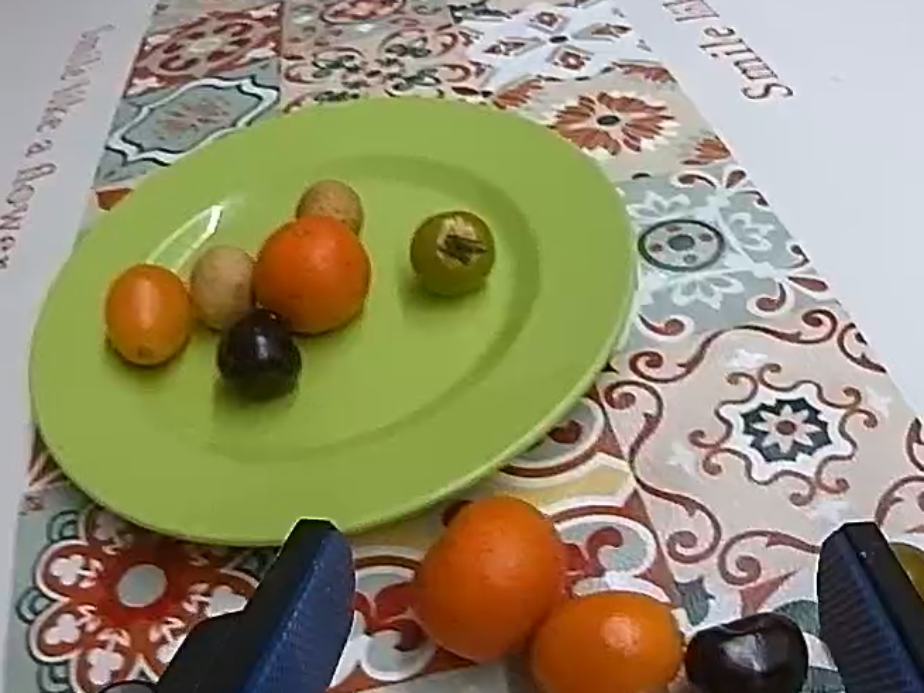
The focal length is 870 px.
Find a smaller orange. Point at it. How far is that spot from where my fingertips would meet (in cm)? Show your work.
Where the fingertips would meet: at (583, 538), depth ~ 13.1 cm
Smaller orange: at (607, 654), depth ~ 18.2 cm
Forward = object depth - fingertip depth = 18.2 - 13.1 = 5.1 cm
Right of the fingertips ~ 0.5 cm
Down from the fingertips ~ 4.1 cm
Straight-line distance = sqrt(forward**2 + right**2 + down**2) = sqrt(5.1**2 + 0.5**2 + 4.1**2) = 6.6 cm
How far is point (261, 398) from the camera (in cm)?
26.5
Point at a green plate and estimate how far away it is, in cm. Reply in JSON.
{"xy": [456, 407], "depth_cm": 25.1}
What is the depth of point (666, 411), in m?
0.26
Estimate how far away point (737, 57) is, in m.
0.42
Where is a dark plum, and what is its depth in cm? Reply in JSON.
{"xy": [745, 668], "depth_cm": 18.2}
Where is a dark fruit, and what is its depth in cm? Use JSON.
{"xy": [258, 353], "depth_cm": 25.4}
